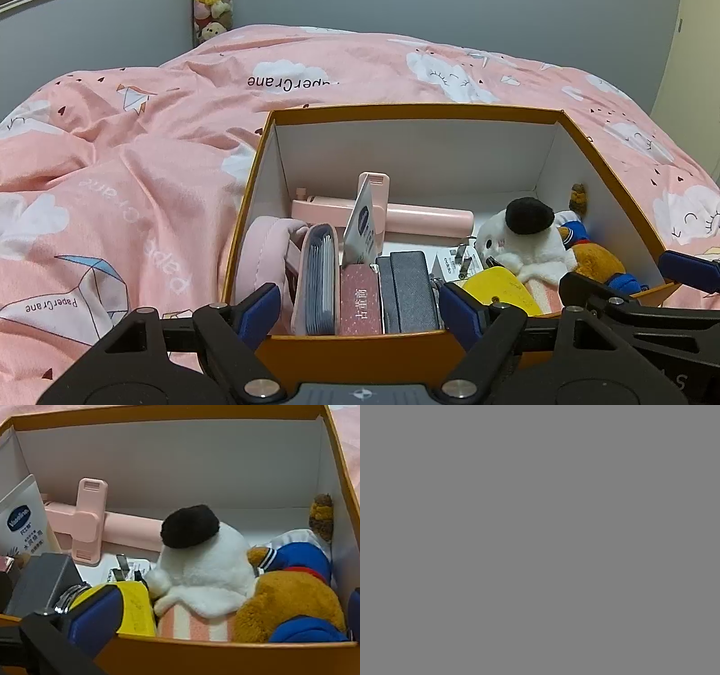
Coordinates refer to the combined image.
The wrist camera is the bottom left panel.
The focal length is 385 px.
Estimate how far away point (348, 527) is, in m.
0.221
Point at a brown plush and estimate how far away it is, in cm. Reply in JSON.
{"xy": [290, 602], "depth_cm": 19.4}
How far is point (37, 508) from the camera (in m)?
0.251
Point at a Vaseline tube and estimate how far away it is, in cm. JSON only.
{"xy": [19, 522], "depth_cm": 23.6}
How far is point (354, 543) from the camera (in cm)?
20.3
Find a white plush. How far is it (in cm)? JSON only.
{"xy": [210, 567], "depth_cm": 21.5}
